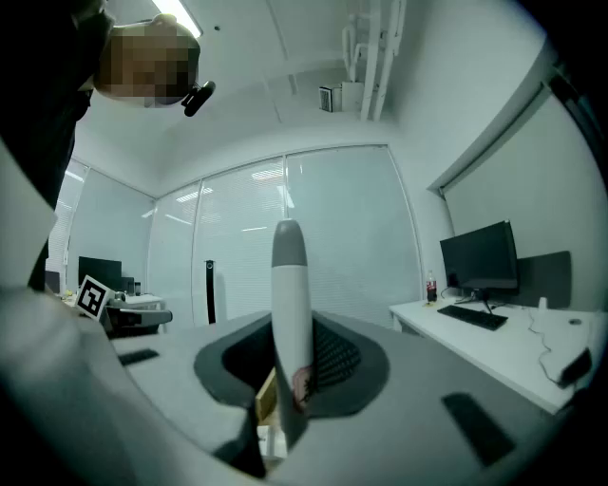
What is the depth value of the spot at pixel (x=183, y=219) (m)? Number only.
1.58

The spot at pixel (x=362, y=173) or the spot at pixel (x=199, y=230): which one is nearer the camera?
spot at pixel (x=362, y=173)

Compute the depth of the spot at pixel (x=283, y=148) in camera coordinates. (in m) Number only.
1.46

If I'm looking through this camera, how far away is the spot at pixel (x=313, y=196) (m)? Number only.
1.30

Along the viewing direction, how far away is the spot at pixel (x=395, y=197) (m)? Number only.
1.16

